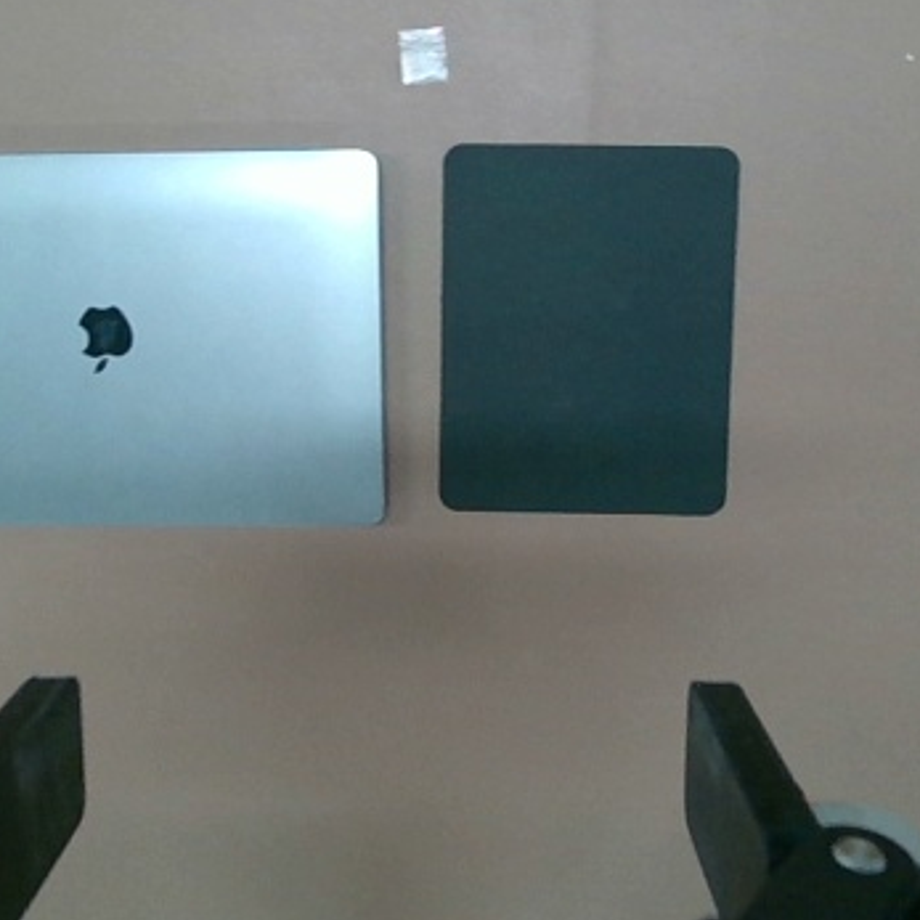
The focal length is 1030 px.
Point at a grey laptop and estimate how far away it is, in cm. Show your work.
Position in the image: (99, 338)
Endpoints: (111, 155), (111, 523)
Size in the image = 523 - 155 = 368 px
Real size ~ 21.0 cm
Distance from the camera = focal length * real size / size in the image = 1030 * 21.0 / 368 = 58.8 cm
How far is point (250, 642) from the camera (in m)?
0.604
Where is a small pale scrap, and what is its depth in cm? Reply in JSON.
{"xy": [422, 46], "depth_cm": 56.5}
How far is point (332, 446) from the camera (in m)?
0.581
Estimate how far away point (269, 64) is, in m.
0.569
